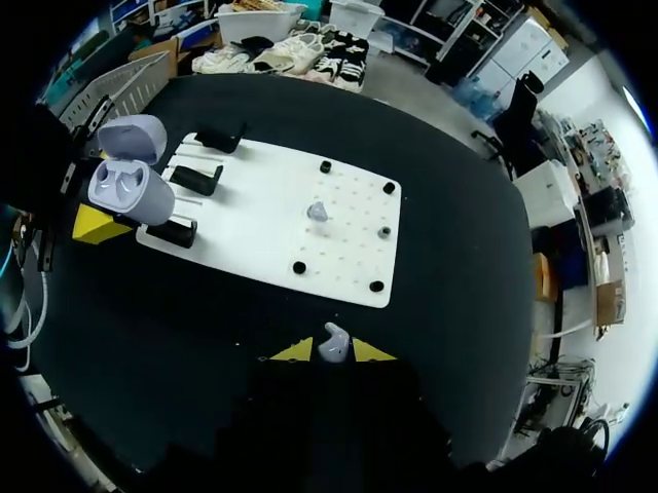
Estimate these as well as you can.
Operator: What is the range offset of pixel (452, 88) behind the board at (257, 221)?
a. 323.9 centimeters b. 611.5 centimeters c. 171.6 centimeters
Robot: c
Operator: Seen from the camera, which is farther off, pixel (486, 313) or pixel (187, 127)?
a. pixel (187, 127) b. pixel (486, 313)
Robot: b
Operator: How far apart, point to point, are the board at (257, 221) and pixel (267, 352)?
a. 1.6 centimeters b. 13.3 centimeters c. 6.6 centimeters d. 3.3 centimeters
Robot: b
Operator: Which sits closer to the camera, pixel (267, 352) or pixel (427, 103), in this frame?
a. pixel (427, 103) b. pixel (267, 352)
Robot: b
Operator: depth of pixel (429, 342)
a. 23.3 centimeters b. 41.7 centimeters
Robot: a
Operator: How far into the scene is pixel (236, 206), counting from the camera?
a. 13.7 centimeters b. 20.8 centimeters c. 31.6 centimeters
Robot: b
